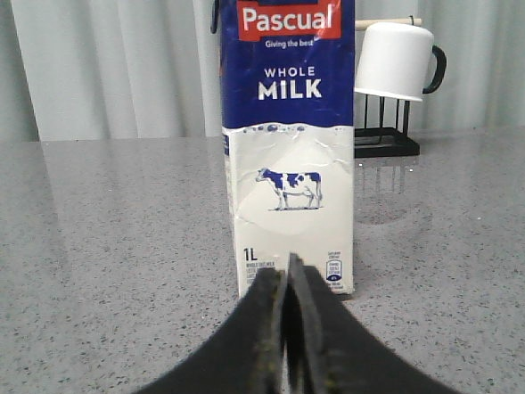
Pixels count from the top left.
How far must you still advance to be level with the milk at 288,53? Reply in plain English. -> The axial distance from the jaws to the milk at 288,53 is 15.3 centimeters.
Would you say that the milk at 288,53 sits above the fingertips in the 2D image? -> Yes.
